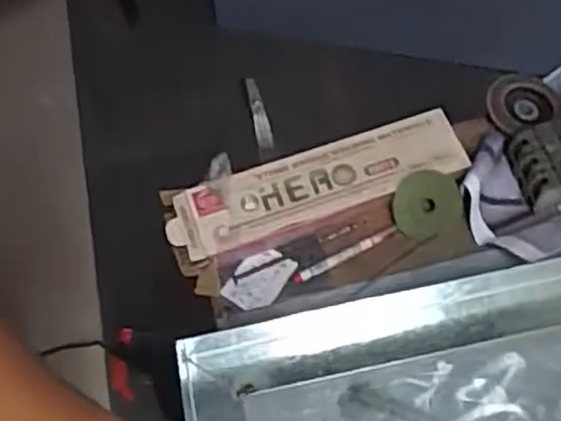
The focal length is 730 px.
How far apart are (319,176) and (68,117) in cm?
133.4

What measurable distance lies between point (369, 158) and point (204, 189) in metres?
0.188

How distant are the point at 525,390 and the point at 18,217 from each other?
1.852 metres

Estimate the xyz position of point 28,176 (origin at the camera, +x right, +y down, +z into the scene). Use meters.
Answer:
(-0.737, -0.099, 2.146)

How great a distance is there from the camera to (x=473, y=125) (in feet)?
2.902

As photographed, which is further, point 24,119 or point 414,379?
point 24,119

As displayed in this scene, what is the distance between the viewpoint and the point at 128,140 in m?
2.031

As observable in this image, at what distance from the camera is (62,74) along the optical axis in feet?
6.100

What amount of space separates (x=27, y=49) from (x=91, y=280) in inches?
31.81

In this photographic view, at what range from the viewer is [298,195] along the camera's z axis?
82.3 centimetres

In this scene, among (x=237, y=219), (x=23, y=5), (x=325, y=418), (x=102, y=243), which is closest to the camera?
(x=325, y=418)

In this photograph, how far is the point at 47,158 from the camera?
2102 millimetres

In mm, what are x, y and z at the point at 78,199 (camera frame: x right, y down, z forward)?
(-603, -31, 2185)

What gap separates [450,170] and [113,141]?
54.88 inches

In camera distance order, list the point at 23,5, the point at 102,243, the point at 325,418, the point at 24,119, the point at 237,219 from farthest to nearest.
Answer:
1. the point at 102,243
2. the point at 24,119
3. the point at 23,5
4. the point at 237,219
5. the point at 325,418

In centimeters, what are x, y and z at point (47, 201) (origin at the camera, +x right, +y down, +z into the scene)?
(-69.7, -2.6, 219.6)

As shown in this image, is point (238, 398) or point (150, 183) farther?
point (150, 183)

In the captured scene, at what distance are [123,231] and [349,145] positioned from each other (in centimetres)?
150.7

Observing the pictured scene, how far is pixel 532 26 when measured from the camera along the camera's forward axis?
1.793 m

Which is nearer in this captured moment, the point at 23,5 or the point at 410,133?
the point at 410,133

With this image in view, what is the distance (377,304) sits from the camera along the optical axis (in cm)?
73.1

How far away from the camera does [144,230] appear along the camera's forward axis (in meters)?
2.221

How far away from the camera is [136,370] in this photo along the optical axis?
1341mm
